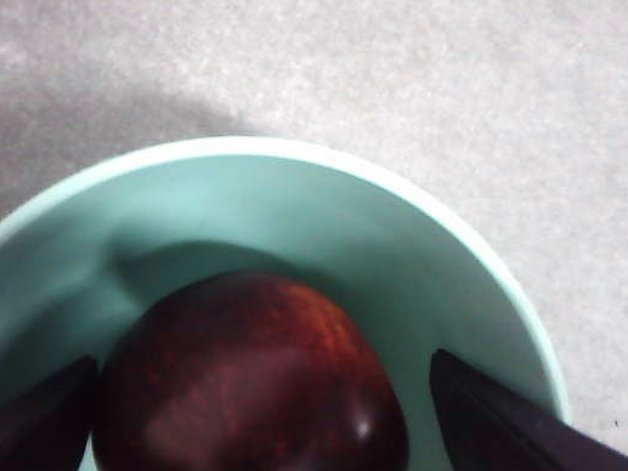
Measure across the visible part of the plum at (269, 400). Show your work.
Real size ≈ 5.8 cm
Endpoints: (100, 400), (397, 400)
Apparent size = 397 − 100 = 297 px
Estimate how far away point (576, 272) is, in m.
0.168
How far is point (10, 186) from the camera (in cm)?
14.5
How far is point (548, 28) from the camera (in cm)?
16.7
